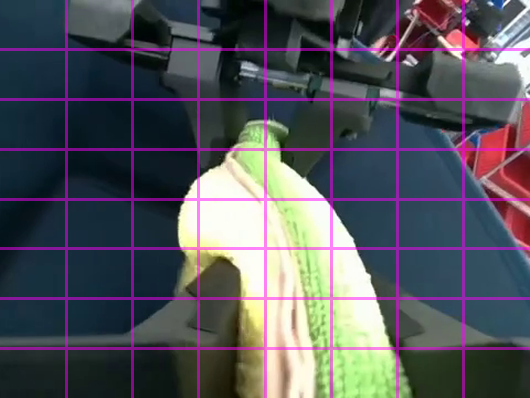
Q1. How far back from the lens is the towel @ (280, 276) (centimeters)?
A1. Approximately 7.9 cm

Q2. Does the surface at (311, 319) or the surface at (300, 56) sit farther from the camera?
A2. The surface at (300, 56)

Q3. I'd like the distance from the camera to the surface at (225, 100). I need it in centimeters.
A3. Approximately 17.0 cm

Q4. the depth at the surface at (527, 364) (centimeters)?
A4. Approximately 3.8 cm

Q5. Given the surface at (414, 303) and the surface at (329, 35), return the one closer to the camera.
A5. The surface at (414, 303)

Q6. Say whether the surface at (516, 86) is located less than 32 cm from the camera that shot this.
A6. Yes

